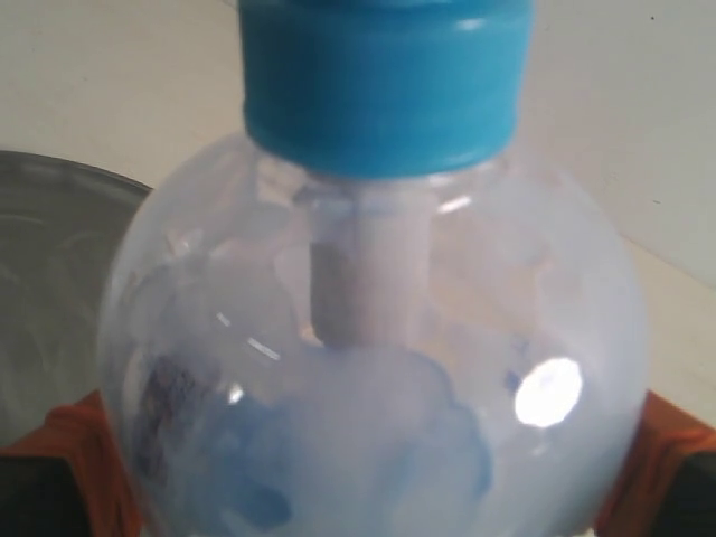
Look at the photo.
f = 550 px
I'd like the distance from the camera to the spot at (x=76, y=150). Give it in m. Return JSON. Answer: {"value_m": 0.35}
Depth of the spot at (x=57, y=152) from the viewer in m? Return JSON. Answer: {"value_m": 0.34}
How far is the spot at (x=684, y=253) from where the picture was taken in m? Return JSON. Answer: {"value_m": 0.50}
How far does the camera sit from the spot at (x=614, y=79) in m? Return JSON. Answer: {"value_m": 0.46}
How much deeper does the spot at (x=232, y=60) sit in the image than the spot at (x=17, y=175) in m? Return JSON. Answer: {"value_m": 0.21}
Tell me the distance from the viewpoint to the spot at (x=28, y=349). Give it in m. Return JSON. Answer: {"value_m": 0.24}
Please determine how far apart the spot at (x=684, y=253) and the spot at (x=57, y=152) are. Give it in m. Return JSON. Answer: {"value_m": 0.51}
